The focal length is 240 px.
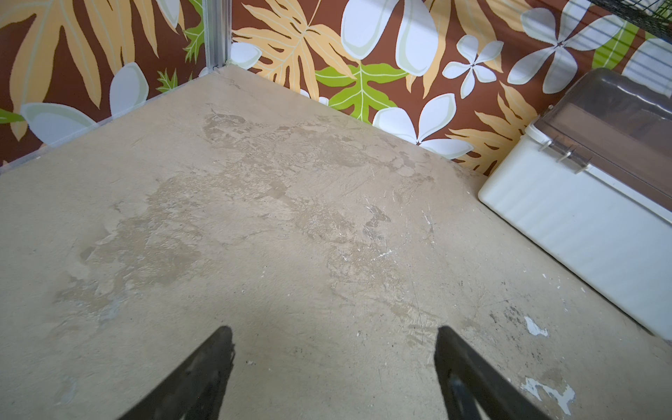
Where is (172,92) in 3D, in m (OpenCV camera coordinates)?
(-0.249, -0.166, 0.363)

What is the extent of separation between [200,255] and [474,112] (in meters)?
0.542

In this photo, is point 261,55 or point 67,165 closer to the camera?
point 67,165

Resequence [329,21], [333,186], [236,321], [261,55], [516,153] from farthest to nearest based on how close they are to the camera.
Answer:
[261,55] → [329,21] → [516,153] → [333,186] → [236,321]

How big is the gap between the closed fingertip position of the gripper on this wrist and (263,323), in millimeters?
125

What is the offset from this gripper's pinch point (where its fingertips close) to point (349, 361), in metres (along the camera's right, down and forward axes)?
(0.014, 0.070, 0.105)

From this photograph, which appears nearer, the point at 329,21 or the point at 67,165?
the point at 67,165

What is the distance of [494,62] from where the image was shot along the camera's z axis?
1.408 feet

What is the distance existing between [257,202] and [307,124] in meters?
0.206

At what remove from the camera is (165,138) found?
297mm

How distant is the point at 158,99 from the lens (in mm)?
341

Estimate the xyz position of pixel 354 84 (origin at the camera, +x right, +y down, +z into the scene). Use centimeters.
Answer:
(4.3, -24.5, 50.4)

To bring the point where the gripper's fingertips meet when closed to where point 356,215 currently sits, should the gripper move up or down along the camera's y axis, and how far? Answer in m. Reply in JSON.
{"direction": "up", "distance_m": 0.041}

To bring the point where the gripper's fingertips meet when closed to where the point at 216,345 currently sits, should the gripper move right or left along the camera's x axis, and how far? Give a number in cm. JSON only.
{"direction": "left", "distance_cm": 4.0}

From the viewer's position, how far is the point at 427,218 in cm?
35.7

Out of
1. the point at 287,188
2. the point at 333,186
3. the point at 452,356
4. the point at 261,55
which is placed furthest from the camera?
the point at 261,55

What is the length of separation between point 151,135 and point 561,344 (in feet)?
1.812

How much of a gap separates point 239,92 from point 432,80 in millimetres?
370

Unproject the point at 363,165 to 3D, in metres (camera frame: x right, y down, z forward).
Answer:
(0.050, -0.067, 0.398)

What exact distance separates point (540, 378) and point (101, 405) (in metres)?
0.372

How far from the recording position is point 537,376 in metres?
0.245

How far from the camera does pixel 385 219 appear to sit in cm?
32.7

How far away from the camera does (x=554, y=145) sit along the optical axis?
1.069 feet

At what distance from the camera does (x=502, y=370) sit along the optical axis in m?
0.236

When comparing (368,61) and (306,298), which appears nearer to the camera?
(306,298)

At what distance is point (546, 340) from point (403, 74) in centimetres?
45.5

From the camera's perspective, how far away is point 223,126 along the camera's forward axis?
1.141ft
